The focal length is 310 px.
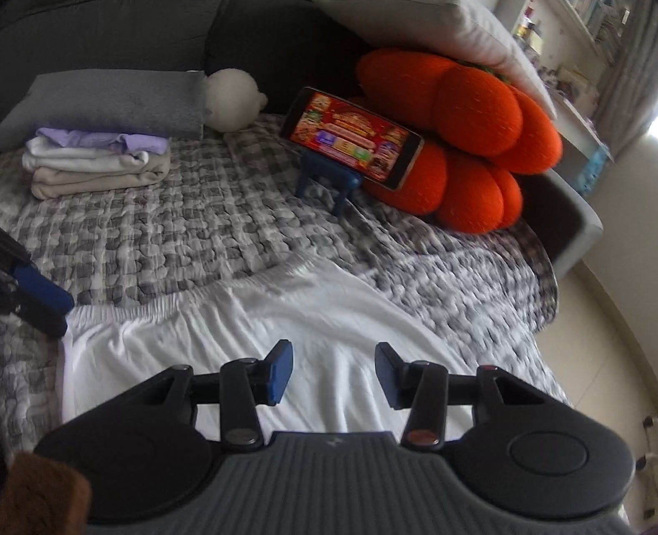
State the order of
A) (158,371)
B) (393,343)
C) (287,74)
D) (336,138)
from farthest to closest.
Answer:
(287,74) > (336,138) > (393,343) > (158,371)

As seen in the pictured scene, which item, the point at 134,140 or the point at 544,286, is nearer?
the point at 134,140

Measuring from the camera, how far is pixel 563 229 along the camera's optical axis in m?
0.427

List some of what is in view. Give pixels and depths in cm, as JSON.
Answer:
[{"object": "grey checked quilt", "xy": [205, 221], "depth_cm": 30.8}, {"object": "orange cushion", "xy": [464, 155], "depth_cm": 39.6}, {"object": "phone", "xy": [351, 138], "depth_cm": 33.4}]

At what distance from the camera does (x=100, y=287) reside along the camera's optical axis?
214mm

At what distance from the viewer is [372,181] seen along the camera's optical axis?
34.2cm

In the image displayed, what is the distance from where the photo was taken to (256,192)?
0.359 m

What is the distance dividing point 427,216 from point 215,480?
0.407m

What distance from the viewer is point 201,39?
43.2 centimetres

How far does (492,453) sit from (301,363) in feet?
0.549

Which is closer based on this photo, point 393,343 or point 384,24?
point 393,343

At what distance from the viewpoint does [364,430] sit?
179 mm

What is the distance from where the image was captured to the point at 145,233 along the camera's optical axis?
0.888ft

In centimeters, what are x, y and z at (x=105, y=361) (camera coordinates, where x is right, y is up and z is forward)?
(-15.0, -6.2, 16.1)

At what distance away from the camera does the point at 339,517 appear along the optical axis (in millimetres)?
36

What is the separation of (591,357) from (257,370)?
1534 mm

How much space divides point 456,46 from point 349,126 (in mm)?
193

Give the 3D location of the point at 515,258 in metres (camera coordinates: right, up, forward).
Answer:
(0.298, 0.015, 0.431)
